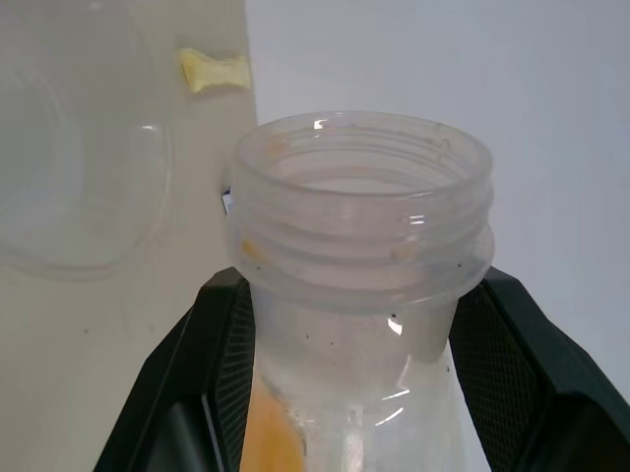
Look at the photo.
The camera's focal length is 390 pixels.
The camera's distance to pixel (293, 286) comes out to 0.073 m.
Depth comparison of pixel (305, 357) and pixel (131, 393): the farther is pixel (305, 357).
As far as I can tell, pixel (468, 283) is 0.076 m from the camera.
A straight line from pixel (514, 328) to pixel (131, 393) would be 0.063 m long.
